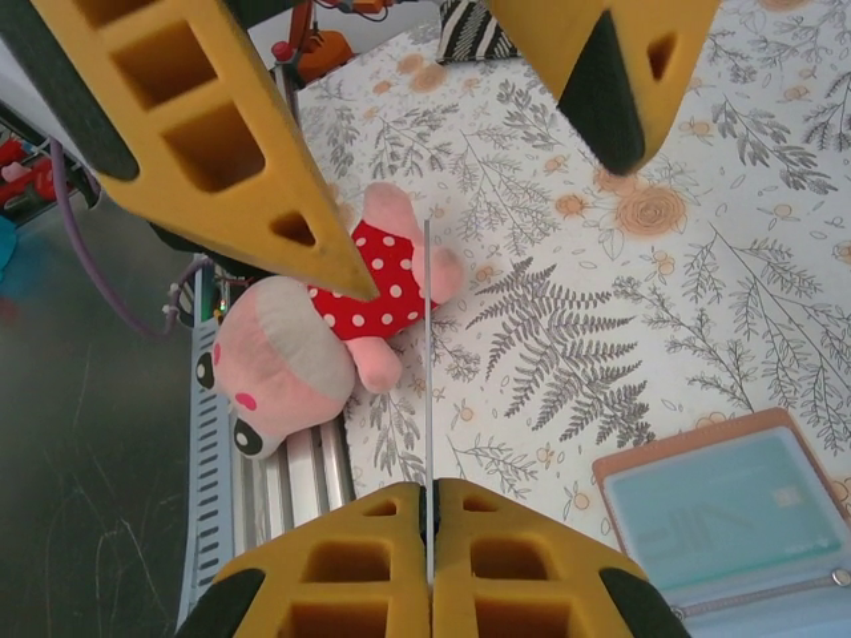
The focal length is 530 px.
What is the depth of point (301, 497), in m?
0.363
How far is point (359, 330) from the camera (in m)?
0.353
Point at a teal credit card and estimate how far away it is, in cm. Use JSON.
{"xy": [739, 505], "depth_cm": 25.6}
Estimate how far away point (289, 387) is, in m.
0.335
